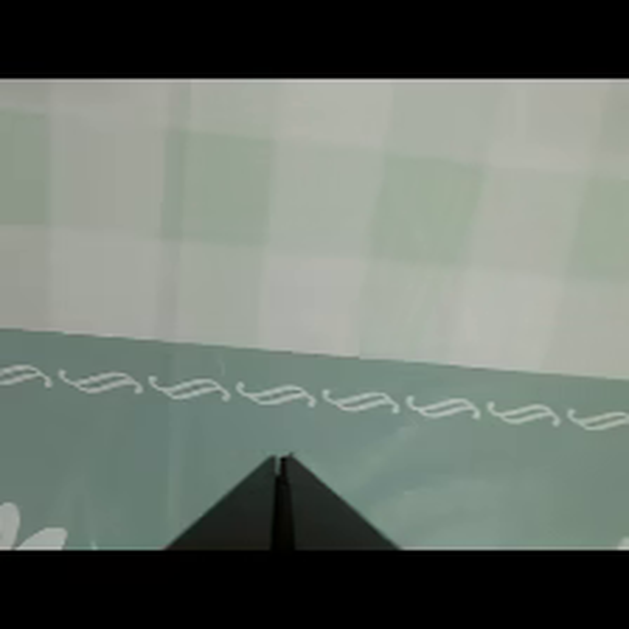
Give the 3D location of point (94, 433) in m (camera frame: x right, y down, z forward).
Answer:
(-0.077, 0.036, 0.275)

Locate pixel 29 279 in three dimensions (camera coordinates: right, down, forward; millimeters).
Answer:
(-95, -27, 252)

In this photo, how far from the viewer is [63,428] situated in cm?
27.4

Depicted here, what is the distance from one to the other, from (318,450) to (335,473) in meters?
0.013

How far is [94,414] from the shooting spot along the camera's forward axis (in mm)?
273

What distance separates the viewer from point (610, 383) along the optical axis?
28.6cm

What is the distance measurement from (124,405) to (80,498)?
0.159 feet

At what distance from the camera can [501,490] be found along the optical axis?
0.296 metres

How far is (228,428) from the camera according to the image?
27.9 centimetres

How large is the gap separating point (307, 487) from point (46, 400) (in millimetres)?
147

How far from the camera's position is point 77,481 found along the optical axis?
0.281m

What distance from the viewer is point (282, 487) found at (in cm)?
17.3

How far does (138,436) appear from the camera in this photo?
0.277 metres

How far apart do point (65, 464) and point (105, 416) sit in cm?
2.8

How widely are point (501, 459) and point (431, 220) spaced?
0.114 metres

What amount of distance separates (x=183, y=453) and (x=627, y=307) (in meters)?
0.199

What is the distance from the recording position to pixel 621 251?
0.881 feet

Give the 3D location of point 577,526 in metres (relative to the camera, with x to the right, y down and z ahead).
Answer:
(0.143, 0.083, 0.304)
